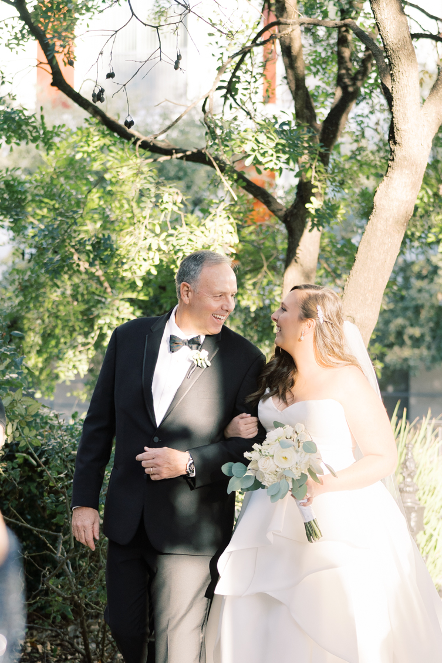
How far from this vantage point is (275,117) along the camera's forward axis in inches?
317

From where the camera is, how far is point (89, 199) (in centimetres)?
1077

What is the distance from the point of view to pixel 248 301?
33.7ft

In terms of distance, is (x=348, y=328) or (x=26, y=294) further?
(x=26, y=294)

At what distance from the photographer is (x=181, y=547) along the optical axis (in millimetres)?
4176

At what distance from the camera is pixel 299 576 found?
13.1ft

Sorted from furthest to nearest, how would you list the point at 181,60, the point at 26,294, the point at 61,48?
the point at 26,294, the point at 61,48, the point at 181,60

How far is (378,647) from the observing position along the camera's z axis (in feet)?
13.1

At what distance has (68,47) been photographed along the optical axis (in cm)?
919

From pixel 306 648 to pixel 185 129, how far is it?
1896 cm

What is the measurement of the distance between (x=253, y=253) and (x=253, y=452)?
7256 millimetres

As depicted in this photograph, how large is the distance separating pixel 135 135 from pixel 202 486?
5230 mm

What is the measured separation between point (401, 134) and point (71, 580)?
374 cm

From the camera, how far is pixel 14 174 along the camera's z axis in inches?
457

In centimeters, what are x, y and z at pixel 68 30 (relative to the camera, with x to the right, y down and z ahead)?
(-141, -278, 917)

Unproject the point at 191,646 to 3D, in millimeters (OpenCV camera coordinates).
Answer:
(-129, 1378, 4134)

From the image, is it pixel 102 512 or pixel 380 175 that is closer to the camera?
pixel 102 512

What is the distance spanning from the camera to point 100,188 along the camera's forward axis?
440 inches

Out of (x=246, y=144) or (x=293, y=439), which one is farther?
(x=246, y=144)

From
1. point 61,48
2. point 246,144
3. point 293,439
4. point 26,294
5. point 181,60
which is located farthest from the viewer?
point 26,294

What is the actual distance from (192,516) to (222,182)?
17.0 ft

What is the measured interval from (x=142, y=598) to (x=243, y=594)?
1.70 feet

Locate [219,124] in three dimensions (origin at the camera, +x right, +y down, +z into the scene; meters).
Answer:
(-0.01, -1.69, 8.00)
